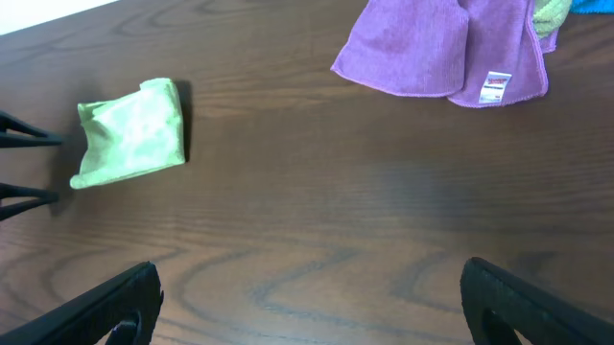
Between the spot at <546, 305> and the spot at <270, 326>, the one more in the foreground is the spot at <546, 305>.
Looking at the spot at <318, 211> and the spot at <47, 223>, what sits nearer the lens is the spot at <318, 211>.
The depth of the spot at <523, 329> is 6.6 centimetres.
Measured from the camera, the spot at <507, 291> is 7.3 centimetres away.
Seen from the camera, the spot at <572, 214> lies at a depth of 25.5 centimetres.
